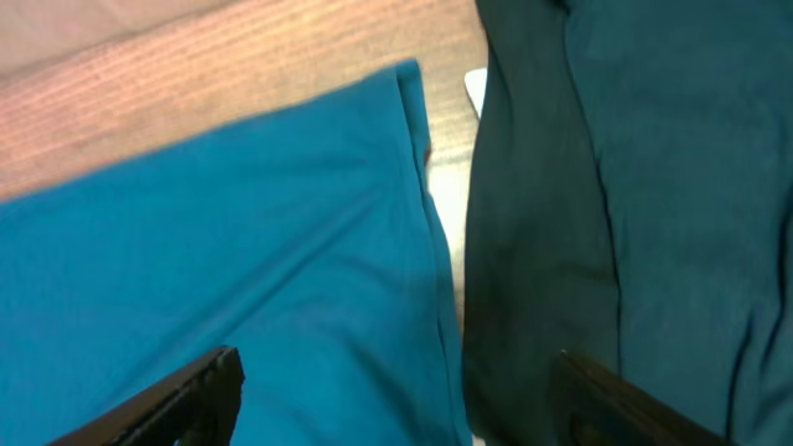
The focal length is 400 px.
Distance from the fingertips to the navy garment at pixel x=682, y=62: 276 mm.
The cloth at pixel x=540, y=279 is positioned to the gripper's right.
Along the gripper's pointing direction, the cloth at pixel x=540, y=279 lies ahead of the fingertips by 150 mm.
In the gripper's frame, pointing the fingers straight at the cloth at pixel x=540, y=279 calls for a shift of 95 mm to the right and 71 mm down.
